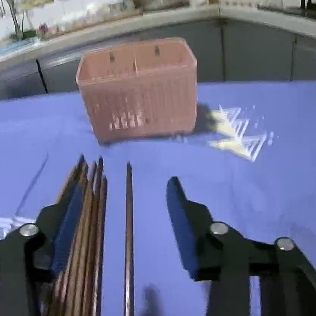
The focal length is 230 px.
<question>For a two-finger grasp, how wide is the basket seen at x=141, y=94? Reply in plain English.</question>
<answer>Width-wise, the basket seen at x=141, y=94 comes in at 158 mm.</answer>
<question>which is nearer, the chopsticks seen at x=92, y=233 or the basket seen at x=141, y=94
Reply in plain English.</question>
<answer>Of the chopsticks seen at x=92, y=233 and the basket seen at x=141, y=94, nearest the camera position is the chopsticks.</answer>
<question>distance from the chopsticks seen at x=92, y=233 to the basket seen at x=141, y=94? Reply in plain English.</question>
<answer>The Euclidean distance from the chopsticks seen at x=92, y=233 to the basket seen at x=141, y=94 measures 185 mm.</answer>
